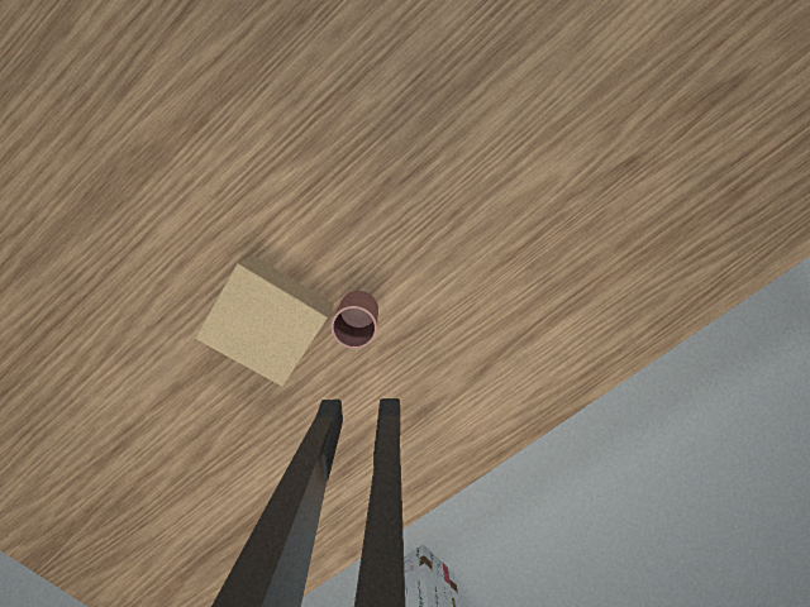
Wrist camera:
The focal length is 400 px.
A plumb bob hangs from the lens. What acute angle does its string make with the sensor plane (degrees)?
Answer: 72
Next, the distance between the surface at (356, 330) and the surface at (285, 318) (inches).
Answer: 2.4
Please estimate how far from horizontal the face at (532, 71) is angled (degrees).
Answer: 0
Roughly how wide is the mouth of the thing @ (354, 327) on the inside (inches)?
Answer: 1.2
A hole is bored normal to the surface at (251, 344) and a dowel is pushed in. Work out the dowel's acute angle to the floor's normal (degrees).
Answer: 0
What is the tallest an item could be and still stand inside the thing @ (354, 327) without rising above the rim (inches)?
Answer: 1.6
